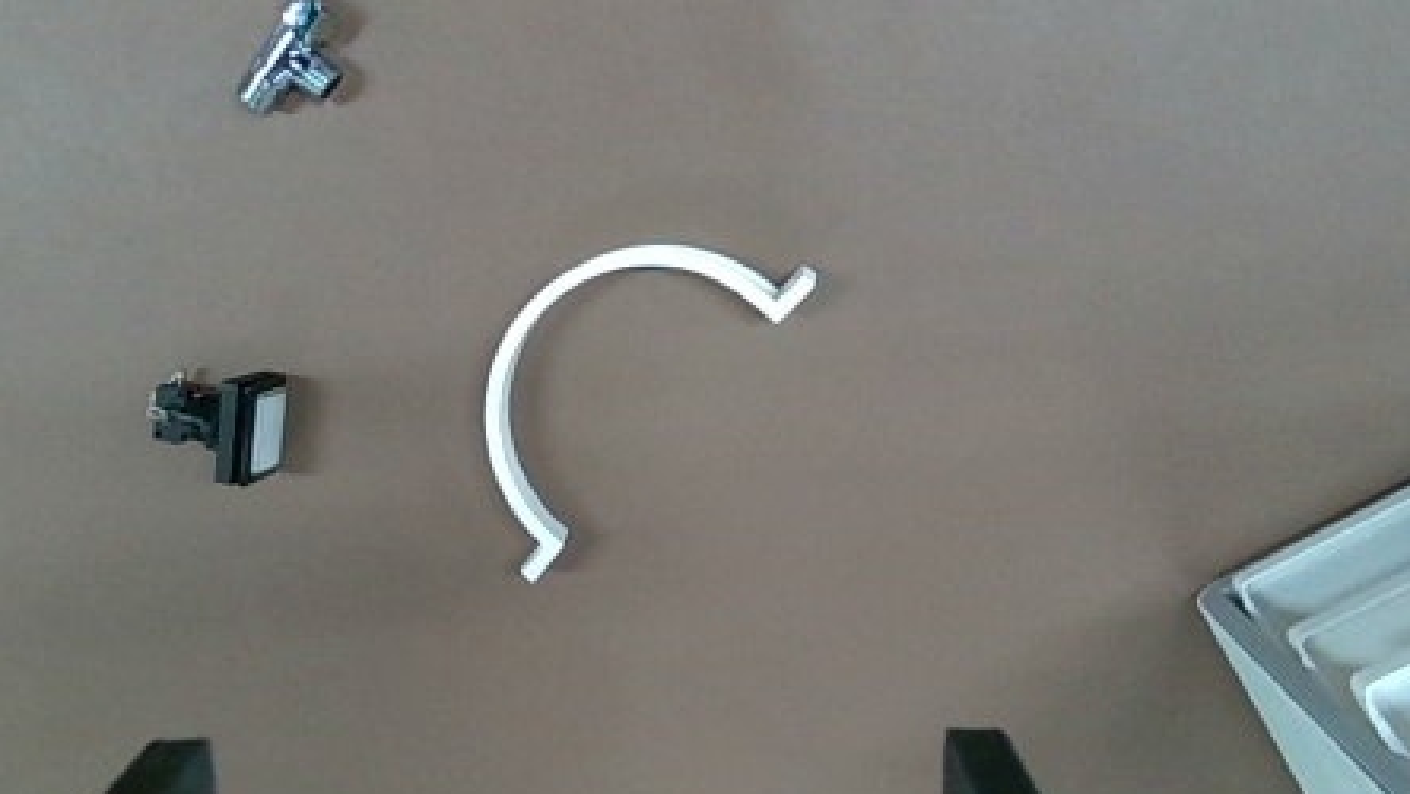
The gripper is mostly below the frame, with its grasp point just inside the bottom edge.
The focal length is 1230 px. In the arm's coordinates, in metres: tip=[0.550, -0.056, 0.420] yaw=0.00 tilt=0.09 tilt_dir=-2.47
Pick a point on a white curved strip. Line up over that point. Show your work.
White curved strip: at (503, 398)
Spot straight below the gripper: (705, 296)
Gap right in the image: about -0.095 m
Gap up in the image: about -0.045 m
Image right, in the arm's axes = (cos(yaw), sin(yaw)) = (cos(0.00), sin(0.00)) = (1.000, 0.000)
Image up, in the arm's axes = (-sin(yaw), cos(yaw)) = (0.000, 1.000)
Move = gap right * image right + gap up * image up = -0.095 * (1.000, 0.000) + (-0.045) * (0.000, 1.000) = (-0.095, -0.045) m
Goal = tip + move = (0.550, -0.056) + (-0.095, -0.045) = (0.455, -0.101) m
Distance to move = sqrt((-0.095)^2 + (-0.045)^2) = 0.105 m
Lined up before moving (within 0.02 m)? 0.105 >= 0.02, so no
